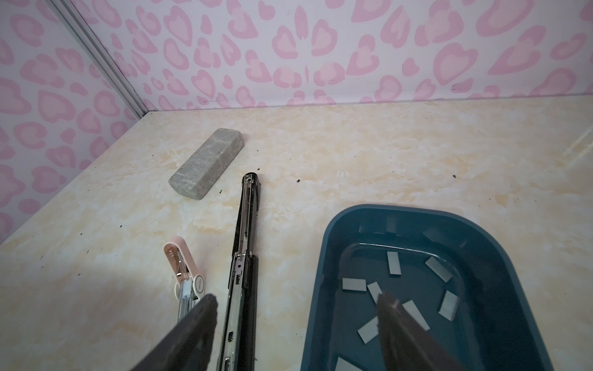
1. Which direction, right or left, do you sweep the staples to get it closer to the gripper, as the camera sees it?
left
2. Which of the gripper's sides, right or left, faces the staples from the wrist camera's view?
right
